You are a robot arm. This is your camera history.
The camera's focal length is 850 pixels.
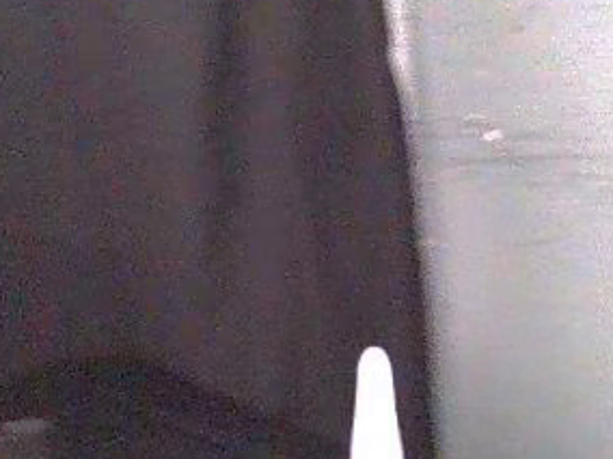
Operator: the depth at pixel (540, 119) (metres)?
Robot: 0.78
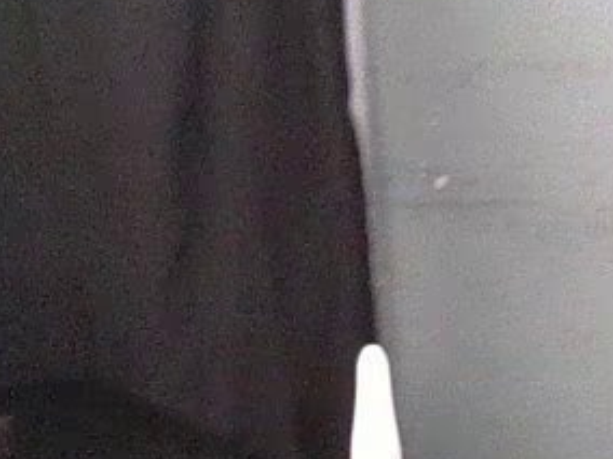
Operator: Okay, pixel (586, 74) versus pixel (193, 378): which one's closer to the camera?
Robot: pixel (586, 74)
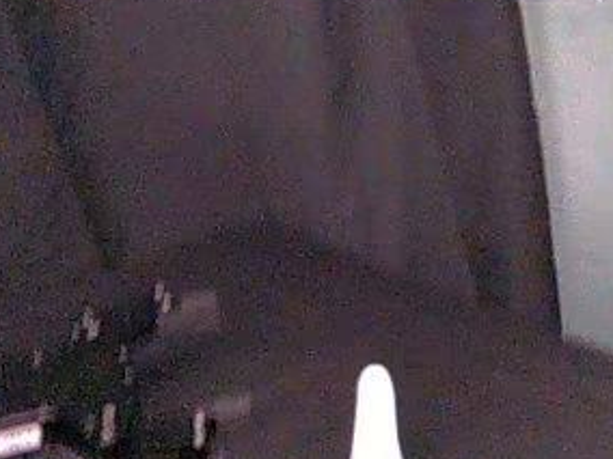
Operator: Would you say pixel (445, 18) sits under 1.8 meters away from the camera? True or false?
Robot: True
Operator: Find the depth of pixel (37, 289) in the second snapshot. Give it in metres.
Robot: 0.87
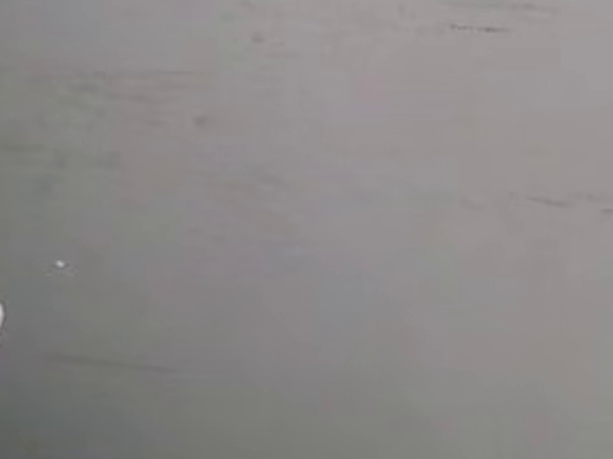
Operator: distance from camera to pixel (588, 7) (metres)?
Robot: 0.64
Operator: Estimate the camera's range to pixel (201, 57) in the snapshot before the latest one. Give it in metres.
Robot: 0.89
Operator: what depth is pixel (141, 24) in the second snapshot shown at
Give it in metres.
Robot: 0.86
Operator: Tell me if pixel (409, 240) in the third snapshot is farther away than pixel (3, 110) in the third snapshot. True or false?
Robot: True
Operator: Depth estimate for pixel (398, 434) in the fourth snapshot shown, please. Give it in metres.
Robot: 0.75
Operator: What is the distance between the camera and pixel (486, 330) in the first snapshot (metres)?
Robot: 0.88
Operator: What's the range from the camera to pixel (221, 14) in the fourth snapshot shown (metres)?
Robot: 0.71
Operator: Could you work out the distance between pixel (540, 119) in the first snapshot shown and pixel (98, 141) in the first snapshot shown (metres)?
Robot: 0.42
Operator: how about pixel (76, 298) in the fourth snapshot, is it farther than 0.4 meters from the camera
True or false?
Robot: True
